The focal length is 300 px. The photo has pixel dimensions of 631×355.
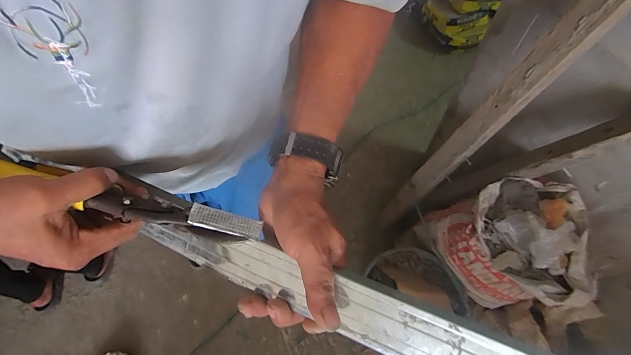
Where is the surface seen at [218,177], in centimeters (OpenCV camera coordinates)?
(-14.0, 0.0, 43.5)

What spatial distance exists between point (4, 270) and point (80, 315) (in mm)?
297

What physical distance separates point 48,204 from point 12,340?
1428 mm

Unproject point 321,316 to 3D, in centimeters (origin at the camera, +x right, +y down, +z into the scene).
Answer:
(0.4, 10.6, 22.9)

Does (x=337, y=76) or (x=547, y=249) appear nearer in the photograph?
(x=337, y=76)

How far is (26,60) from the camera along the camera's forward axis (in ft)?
0.579

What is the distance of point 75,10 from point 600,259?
109.6cm

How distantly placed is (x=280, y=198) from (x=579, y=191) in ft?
2.857

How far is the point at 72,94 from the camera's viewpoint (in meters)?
0.206

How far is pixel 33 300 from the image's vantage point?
3.747 feet

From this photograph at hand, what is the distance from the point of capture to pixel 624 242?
2.320ft

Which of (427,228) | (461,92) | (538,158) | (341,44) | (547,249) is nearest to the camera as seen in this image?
(341,44)

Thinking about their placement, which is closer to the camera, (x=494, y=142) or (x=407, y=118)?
(x=494, y=142)

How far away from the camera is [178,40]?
7.99 inches

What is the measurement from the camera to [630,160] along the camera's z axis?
649 mm

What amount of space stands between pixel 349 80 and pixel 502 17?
0.874m

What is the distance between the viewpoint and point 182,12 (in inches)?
7.47

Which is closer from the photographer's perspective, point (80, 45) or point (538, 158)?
point (80, 45)

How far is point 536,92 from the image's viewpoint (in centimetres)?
69.7

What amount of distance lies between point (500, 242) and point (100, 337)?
140.0 cm

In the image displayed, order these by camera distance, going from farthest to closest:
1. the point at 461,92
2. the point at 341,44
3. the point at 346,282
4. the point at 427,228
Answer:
the point at 461,92 > the point at 427,228 > the point at 341,44 > the point at 346,282

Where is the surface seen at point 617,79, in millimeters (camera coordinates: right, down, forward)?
(639, -207, 637)

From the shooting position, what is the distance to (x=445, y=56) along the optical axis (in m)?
2.019
